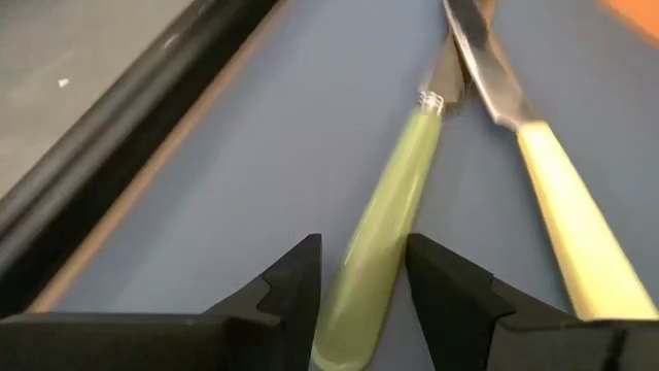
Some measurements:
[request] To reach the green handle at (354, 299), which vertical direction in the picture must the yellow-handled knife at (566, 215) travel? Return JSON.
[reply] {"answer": "down"}
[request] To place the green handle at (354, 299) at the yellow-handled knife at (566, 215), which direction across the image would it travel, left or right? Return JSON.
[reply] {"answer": "right"}
